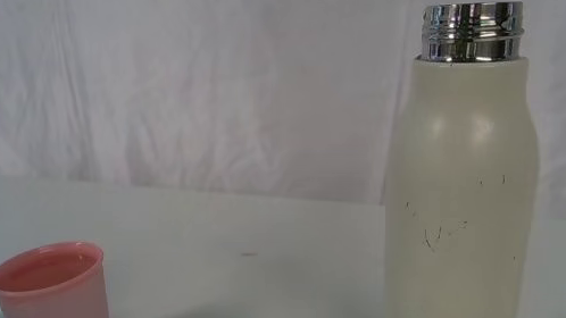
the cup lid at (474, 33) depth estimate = 18.5 cm
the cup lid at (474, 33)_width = 2.3 cm
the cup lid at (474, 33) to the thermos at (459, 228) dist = 8.3 cm
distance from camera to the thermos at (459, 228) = 19.8 cm
